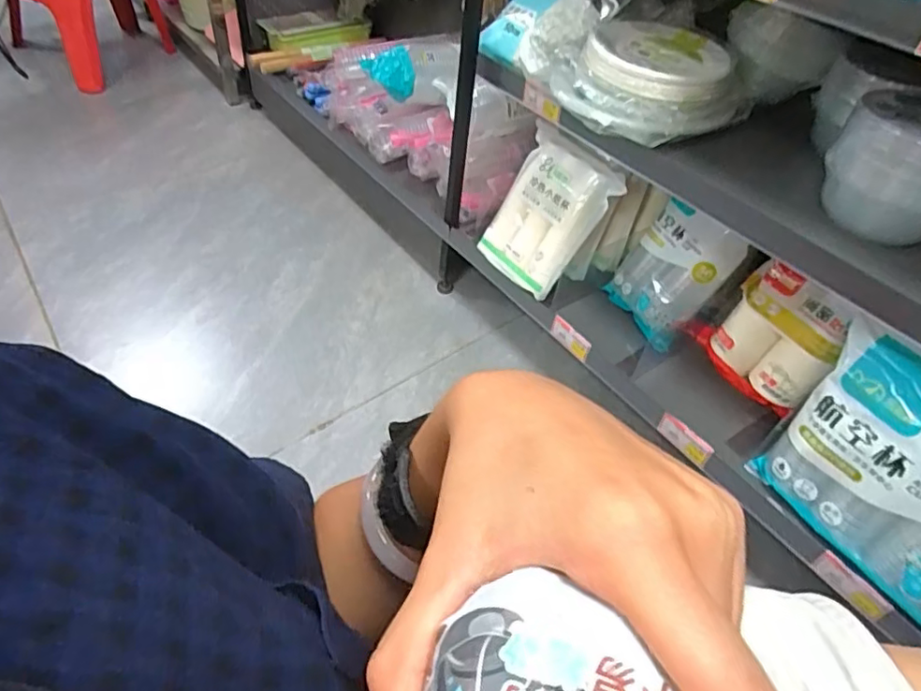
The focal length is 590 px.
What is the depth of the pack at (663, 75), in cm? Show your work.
Edge pixels: (570, 59), (749, 112)
True size ≈ 23.8 cm
Size in the image = √((749 − 570)² + (112 − 59)²) = 187 px
Depth = focal length × true size / size in the image = 590 × 23.8 / 187 = 75.1 cm
